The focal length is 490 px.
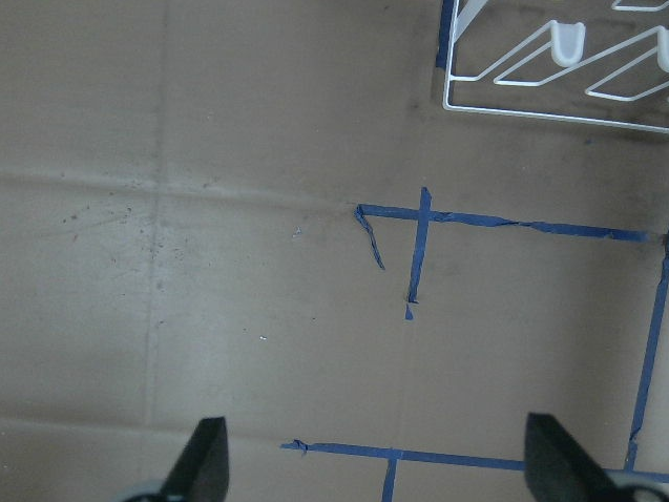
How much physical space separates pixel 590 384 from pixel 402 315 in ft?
0.66

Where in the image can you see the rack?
(544, 62)

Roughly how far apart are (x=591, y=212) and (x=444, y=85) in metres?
0.18

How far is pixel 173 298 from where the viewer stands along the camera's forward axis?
0.47 metres

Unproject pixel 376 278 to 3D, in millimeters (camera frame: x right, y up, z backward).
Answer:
(41, -27, -472)

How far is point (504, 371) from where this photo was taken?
48.2 centimetres

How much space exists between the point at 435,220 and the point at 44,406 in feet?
1.41

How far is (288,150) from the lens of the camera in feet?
1.50

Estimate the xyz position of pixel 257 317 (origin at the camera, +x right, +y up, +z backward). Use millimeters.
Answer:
(-75, -65, -476)

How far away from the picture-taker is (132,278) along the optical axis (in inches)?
18.58

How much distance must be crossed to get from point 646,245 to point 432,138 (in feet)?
0.76

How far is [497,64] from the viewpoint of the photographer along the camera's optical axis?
0.44m

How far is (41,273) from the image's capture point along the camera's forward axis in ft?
1.55

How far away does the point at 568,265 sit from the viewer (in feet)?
1.54

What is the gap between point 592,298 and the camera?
473 millimetres

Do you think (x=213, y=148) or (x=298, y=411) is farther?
(x=298, y=411)
